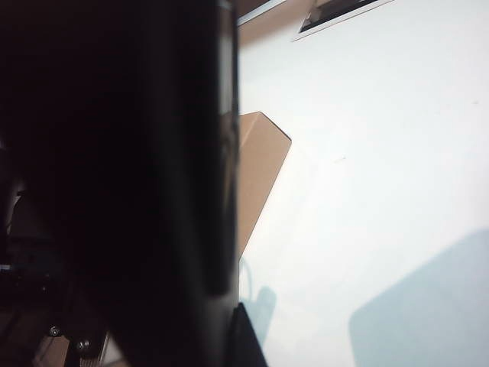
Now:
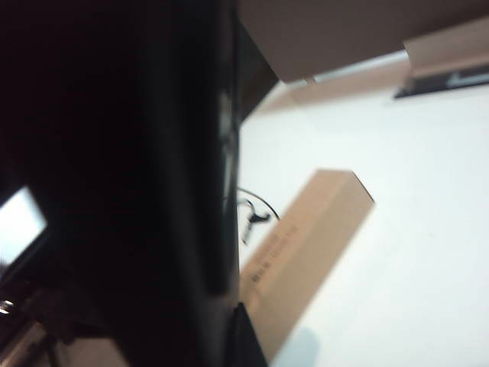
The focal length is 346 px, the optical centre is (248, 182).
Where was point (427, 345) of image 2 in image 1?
[349, 267]
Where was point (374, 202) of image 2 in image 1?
[290, 140]
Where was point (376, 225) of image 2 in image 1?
[295, 161]
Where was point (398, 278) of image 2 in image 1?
[318, 209]
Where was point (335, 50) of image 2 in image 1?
out of view
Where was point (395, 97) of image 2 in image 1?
[303, 29]
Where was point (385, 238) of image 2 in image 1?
[304, 173]
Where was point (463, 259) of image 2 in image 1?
[374, 175]
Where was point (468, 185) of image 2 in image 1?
[374, 101]
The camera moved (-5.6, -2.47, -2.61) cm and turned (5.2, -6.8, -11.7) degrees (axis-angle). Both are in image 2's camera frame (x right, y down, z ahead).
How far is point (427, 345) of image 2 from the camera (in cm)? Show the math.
In image 1: (349, 267)
Lens distortion: small
Without the rotation = (349, 267) rotated by (-5.2, 6.8, 11.7) degrees = (375, 330)
Shift in x = 375 − 427 = -52 px
Pixels from centre = 375 − 248 = 127 px
Depth = (focal length × move right − pixels from centre × move ahead) ÷ shift = (346 × (-5.6) − 127 × (-2.61)) ÷ (-52) = (-1937.6 − (-331.47)) ÷ (-52) = -1606.13 ÷ (-52) = 30.9 cm
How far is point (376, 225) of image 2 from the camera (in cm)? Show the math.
In image 1: (295, 161)
Lens distortion: small
Without the rotation = (295, 161) rotated by (-5.2, 6.8, 11.7) degrees = (338, 207)
Shift in x = 338 − 376 = -38 px
Pixels from centre = 338 − 248 = 90 px
Depth = (focal length × move right − pixels from centre × move ahead) ÷ shift = (346 × (-5.6) − 90 × (-2.61)) ÷ (-38) = (-1937.6 − (-234.9)) ÷ (-38) = -1702.7 ÷ (-38) = 44.8 cm
